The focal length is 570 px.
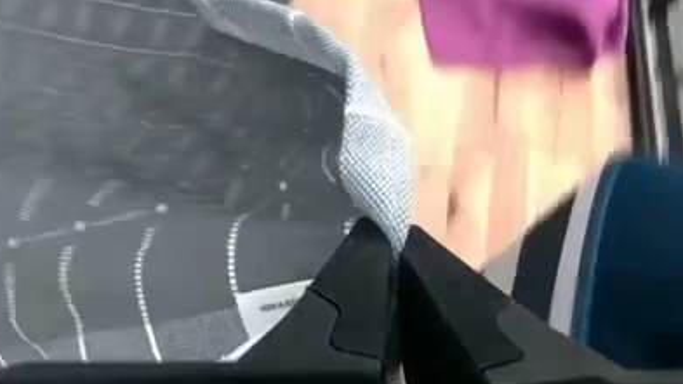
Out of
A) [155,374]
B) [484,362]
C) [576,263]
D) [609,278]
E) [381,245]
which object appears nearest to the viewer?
[155,374]

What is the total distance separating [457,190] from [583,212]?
24.6 cm

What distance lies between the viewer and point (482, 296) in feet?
0.245

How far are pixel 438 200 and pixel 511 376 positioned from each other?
49.0 cm

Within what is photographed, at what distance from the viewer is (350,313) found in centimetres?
6.9

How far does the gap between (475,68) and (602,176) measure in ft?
1.107

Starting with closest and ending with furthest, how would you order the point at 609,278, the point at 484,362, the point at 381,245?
the point at 484,362 < the point at 381,245 < the point at 609,278

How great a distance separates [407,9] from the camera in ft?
2.037

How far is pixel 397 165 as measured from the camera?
0.101 m

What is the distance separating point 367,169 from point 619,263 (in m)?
0.370

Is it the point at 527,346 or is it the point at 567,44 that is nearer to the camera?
the point at 527,346

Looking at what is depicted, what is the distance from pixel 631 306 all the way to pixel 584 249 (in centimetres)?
22.5

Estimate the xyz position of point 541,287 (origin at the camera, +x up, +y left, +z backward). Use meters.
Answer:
(-0.054, -0.114, -0.324)

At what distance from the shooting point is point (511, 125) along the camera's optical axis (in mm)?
601

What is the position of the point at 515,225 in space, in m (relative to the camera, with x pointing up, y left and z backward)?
(-0.032, -0.172, -0.556)

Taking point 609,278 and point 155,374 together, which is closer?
point 155,374

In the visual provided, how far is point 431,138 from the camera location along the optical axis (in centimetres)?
56.4

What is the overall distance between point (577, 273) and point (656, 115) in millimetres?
469

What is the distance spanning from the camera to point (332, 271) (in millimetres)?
81

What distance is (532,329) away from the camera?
0.067 m

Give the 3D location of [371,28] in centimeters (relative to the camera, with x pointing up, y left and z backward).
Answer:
(17.7, -3.2, -59.4)

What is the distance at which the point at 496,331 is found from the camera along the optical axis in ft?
0.217

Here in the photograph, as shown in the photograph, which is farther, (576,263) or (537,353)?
(576,263)
